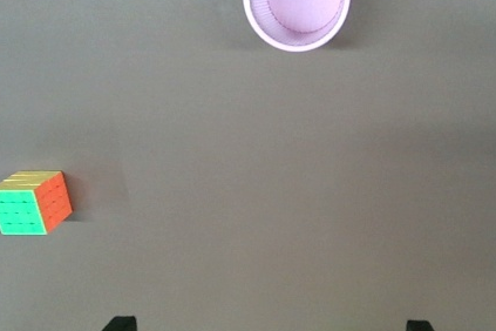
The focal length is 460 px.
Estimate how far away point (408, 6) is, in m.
0.46
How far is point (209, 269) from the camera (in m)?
0.62
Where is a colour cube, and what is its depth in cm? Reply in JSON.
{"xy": [29, 201], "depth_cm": 52.9}
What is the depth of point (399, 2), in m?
0.46
